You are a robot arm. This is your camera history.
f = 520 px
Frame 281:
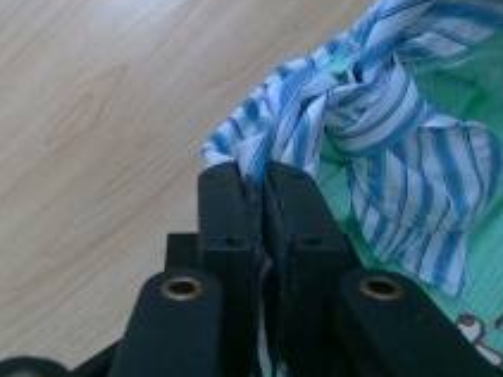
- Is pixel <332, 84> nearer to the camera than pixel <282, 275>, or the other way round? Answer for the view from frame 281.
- Pixel <282, 275>.
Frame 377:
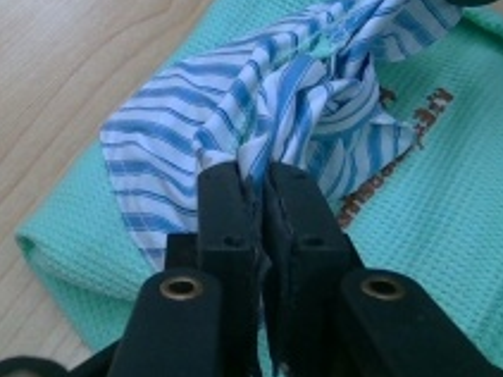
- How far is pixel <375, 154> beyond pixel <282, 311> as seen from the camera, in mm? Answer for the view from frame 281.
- Around 40 millimeters.
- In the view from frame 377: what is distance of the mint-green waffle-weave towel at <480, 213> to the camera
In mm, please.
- Around 173 millimeters.
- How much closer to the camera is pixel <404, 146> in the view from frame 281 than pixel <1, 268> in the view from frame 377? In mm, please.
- 42 millimeters.
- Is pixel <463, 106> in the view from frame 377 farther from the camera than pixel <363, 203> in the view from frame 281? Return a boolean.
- True
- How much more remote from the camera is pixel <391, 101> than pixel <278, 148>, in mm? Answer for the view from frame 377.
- Around 88 millimeters.
